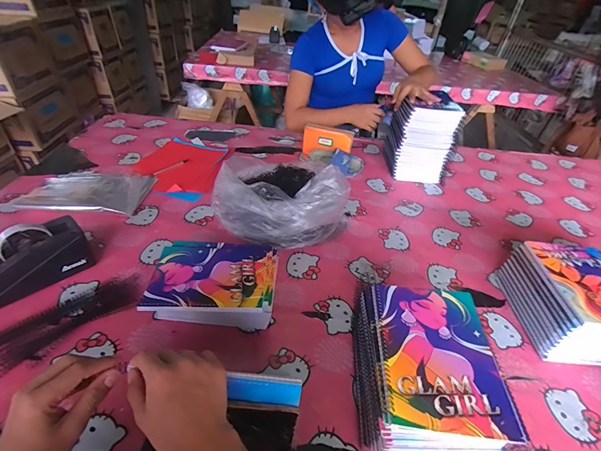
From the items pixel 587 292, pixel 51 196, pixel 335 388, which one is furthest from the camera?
pixel 51 196

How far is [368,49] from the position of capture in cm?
119.7

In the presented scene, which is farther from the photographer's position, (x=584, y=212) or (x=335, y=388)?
(x=584, y=212)

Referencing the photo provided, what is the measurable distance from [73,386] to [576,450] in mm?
682

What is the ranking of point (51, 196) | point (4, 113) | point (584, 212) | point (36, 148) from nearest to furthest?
point (51, 196), point (584, 212), point (4, 113), point (36, 148)

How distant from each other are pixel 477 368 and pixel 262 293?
0.333 m

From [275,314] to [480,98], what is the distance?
94.39 inches

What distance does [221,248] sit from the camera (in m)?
0.644

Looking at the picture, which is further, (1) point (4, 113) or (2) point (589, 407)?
(1) point (4, 113)

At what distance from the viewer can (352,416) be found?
0.487m

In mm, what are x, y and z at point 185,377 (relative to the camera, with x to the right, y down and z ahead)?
(-116, 152, 322)

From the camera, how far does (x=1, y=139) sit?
189.5 centimetres

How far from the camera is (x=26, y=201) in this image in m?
0.809

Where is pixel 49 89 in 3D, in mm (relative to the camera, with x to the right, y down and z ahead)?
(-1606, -868, 2054)

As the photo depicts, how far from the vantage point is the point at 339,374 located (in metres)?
0.536

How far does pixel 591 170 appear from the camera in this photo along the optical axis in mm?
1287

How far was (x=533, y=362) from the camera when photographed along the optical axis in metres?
0.581

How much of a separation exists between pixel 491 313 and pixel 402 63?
0.961 m

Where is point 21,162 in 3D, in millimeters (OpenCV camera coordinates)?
(-1747, -398, 2017)

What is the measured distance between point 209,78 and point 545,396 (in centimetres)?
236.5

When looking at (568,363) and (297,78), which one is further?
(297,78)

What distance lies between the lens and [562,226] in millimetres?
947

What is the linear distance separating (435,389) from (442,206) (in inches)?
27.52
